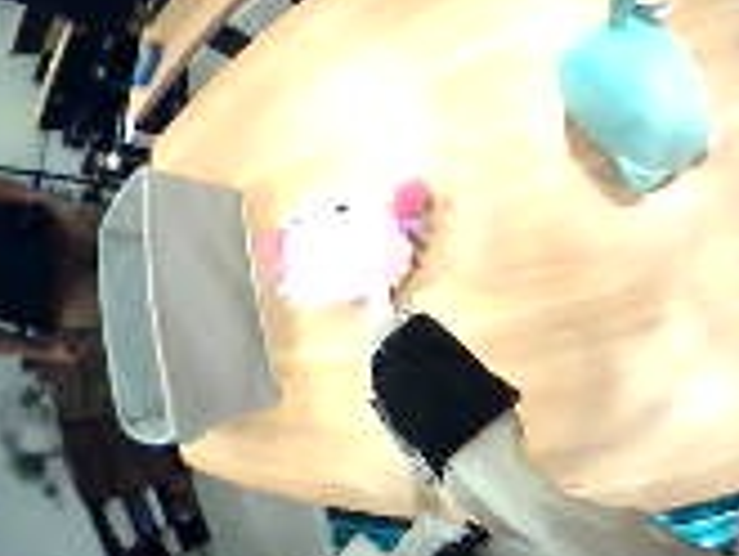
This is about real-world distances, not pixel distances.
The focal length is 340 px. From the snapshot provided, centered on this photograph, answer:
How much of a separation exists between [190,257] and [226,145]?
253 millimetres

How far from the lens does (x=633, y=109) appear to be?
0.532ft

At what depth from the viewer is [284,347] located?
44.6cm

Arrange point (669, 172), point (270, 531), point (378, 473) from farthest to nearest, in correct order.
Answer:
point (270, 531)
point (378, 473)
point (669, 172)

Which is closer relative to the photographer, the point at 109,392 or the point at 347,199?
the point at 347,199

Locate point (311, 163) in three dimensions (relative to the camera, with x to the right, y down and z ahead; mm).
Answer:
(-77, -148, 422)

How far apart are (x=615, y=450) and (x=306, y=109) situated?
52.6 cm

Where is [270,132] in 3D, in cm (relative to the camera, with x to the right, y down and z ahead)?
(-15.0, -21.7, 47.1)

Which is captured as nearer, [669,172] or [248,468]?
[669,172]

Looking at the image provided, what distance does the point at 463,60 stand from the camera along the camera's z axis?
0.306m

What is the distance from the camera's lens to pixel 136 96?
2.290 ft

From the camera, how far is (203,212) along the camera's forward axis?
1.400 feet

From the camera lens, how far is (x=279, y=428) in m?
0.455

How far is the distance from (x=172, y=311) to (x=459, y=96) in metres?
0.392

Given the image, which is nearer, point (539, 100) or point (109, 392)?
point (539, 100)

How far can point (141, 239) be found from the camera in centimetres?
54.2

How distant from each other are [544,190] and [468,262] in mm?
96

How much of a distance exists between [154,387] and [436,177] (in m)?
0.545

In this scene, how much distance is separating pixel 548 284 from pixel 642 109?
0.158 meters

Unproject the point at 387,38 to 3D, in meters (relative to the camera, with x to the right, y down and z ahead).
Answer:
(0.021, -0.297, 0.359)

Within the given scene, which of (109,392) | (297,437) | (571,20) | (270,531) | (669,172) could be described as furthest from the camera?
(109,392)

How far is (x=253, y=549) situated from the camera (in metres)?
1.753

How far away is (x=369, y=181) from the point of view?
372 millimetres
